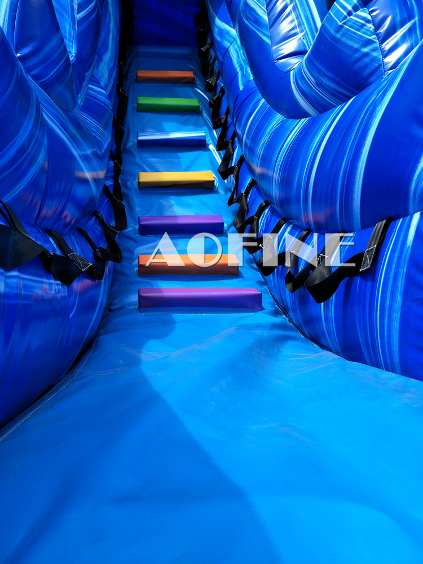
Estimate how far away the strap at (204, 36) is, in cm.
404.7
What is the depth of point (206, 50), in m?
3.850
